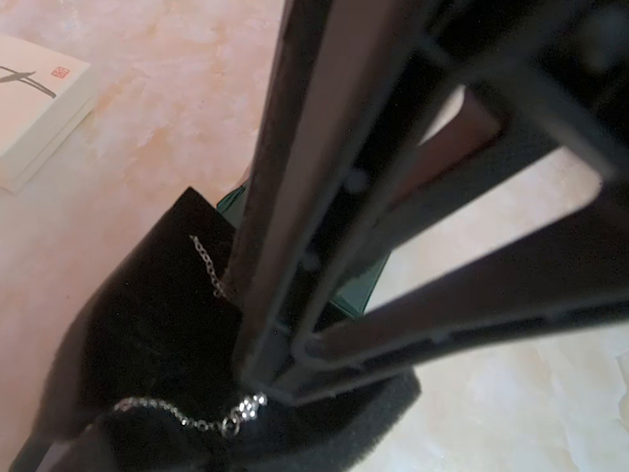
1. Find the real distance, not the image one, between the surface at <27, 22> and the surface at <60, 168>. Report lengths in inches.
6.6 in
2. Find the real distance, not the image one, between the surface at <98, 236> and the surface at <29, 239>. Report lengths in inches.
1.5 in
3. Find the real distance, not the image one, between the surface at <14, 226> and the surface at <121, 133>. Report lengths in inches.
3.6 in
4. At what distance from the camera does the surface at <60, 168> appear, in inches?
9.8 in
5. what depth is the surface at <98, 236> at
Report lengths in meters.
0.229 m
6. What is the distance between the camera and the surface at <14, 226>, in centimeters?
21.8 cm
